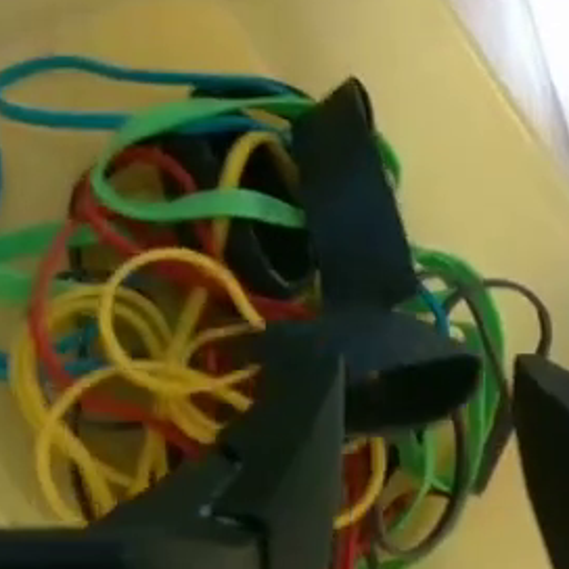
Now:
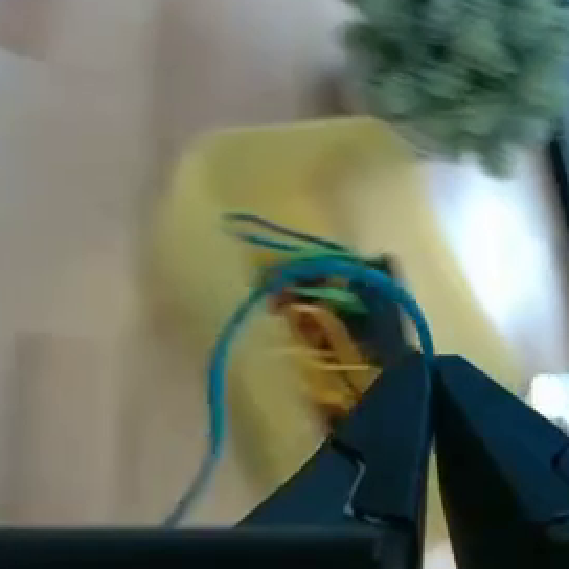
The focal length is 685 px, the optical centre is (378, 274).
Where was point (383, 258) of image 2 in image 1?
[348, 86]
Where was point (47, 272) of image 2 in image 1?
out of view
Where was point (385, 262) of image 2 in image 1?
[352, 95]
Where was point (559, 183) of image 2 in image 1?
out of view
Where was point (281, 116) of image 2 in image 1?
out of view
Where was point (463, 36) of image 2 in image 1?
out of view
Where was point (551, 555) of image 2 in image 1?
on the gripper
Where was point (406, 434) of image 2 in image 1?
on the gripper
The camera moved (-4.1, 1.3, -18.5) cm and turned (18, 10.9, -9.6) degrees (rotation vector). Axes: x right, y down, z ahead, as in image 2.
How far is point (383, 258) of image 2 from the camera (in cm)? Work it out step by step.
Match in image 1: (348, 86)
Lens distortion: small
Corrected for the turn = (348, 86) rotated by (-18, -10.9, 9.6) degrees = (232, 290)
Shift in x = 232 - 383 = -151 px
Pixels from centre = 232 - 378 = -146 px
Depth = (focal length × move right - pixels from centre × move ahead) / shift = (685 × (-4.1) - (-146) × (-18.5)) / (-151) = (-2808.5 - 2701) / (-151) = -5509.5 / (-151) = 36.5 cm
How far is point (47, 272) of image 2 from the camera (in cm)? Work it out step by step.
Match in image 1: out of view, so can't triangulate
Depth ≈ 27.3 cm
